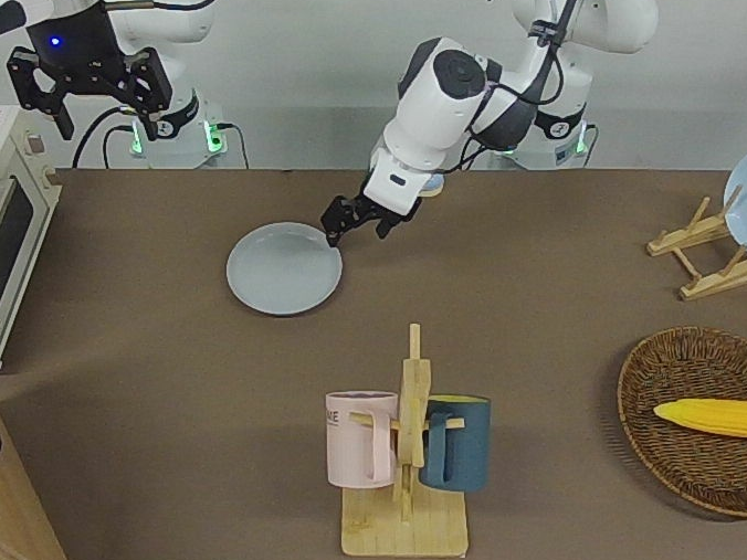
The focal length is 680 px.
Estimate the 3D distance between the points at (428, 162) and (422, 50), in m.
0.145
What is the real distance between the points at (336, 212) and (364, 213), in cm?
4.1
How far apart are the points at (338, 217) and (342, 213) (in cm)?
0.9
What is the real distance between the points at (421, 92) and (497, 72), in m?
0.137
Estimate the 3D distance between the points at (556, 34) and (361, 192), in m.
0.325
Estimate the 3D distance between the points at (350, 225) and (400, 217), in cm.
10.1
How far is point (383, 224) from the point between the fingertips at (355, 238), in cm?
5.0
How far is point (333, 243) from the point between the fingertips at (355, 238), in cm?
5.0
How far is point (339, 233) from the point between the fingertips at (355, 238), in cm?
6.9
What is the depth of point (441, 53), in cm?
79.5
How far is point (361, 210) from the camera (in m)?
0.965
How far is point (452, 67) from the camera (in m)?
0.786
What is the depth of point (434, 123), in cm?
80.6
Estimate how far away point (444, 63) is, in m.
0.787
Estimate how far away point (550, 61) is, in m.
0.873
